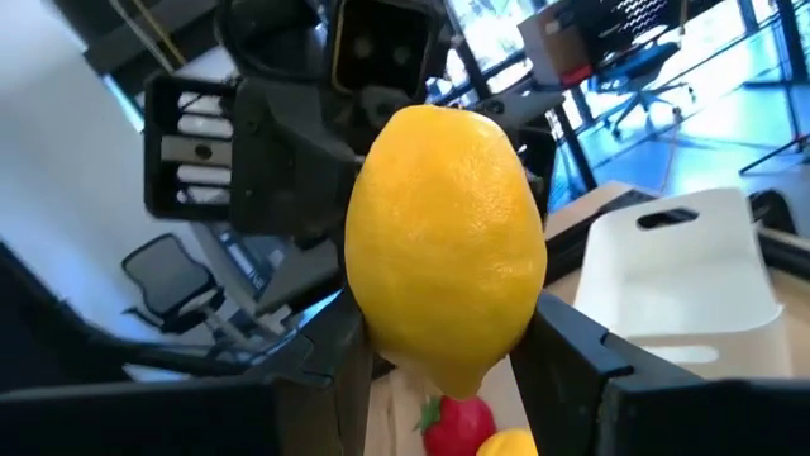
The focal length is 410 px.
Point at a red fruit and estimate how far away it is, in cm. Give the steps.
Position in the image: (457, 424)
Edge pixels: (419, 426), (495, 426)
Apparent span = 495 - 419 = 76 px
Physical span ≈ 6.5 cm
Distance from the camera = focal length * physical span / apparent span = 410 * 6.5 / 76 = 35.1 cm
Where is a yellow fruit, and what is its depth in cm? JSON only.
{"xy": [446, 245], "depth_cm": 7.7}
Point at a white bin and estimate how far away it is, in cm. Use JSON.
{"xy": [673, 290], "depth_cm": 41.2}
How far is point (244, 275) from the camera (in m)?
2.134
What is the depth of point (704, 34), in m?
3.242
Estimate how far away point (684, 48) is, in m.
3.233
